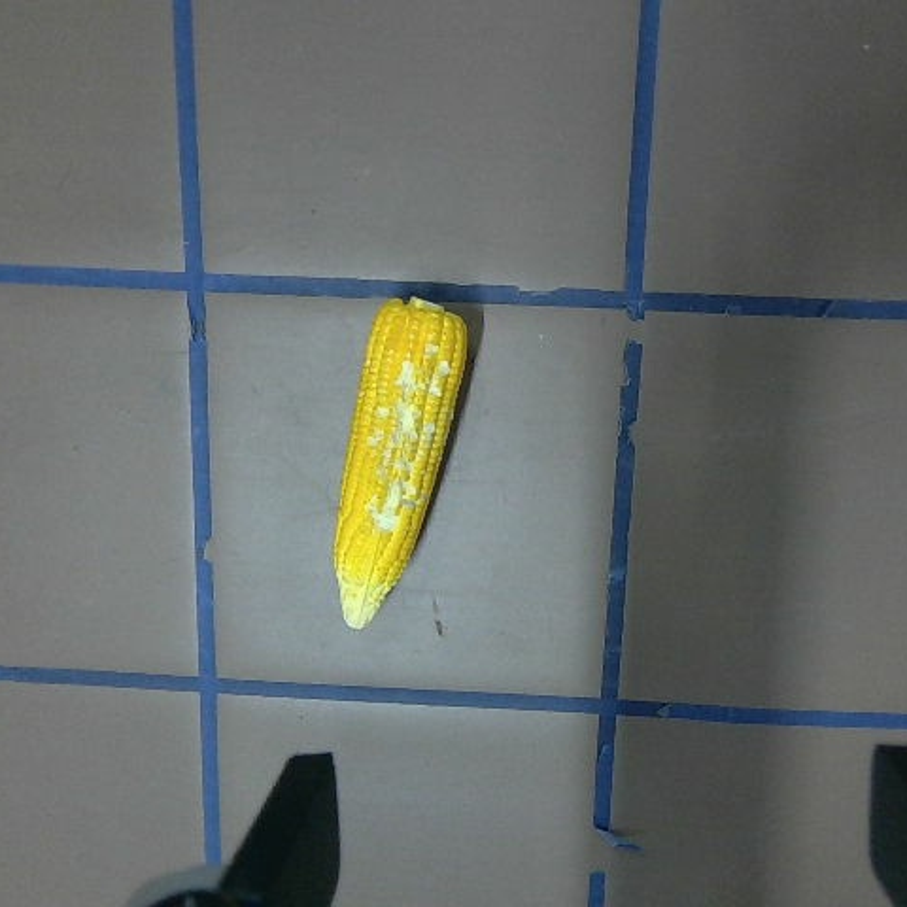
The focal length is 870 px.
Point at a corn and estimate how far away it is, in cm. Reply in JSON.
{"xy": [416, 344], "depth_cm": 43.8}
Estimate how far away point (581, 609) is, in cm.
51.1
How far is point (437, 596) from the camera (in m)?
0.513
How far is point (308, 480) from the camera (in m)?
0.501
